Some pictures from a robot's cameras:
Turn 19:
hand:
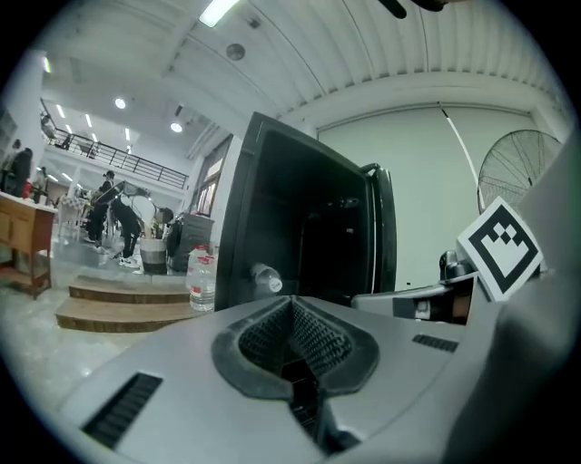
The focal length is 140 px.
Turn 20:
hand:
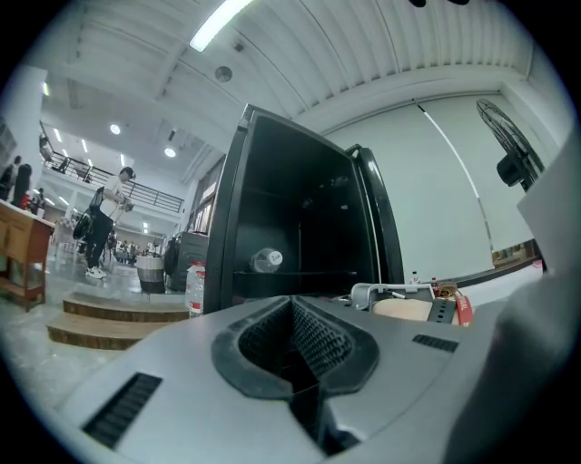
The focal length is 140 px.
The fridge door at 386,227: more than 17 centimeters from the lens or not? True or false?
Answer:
True
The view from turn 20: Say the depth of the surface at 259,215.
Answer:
The camera is separated from the surface at 259,215 by 56 centimeters.
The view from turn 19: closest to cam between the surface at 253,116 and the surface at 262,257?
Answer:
Of the surface at 262,257 and the surface at 253,116, the one nearer the lens is the surface at 253,116.
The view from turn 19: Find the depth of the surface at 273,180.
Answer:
Along the camera's viewing axis, the surface at 273,180 is 44 centimeters out.
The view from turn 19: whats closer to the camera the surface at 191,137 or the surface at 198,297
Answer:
Between the surface at 191,137 and the surface at 198,297, the one closer to the camera is the surface at 198,297.
